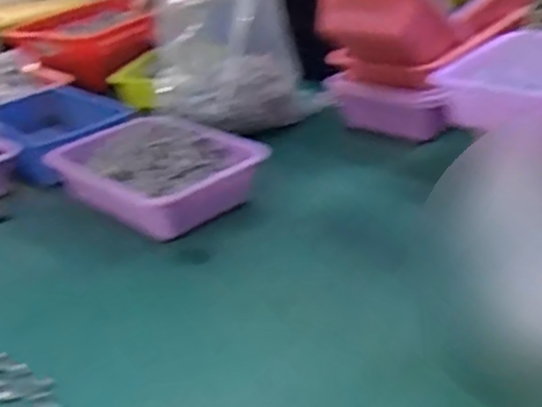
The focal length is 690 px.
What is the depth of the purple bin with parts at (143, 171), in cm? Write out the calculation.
Edge pixels: (53, 149), (239, 206)
Actual span ≈ 30.3 cm
Span in the image = √((239 − 53)² + (206 − 149)²) = 195 px
Distance = focal length × actual span / span in the image = 690 × 30.3 / 195 = 107.2 cm
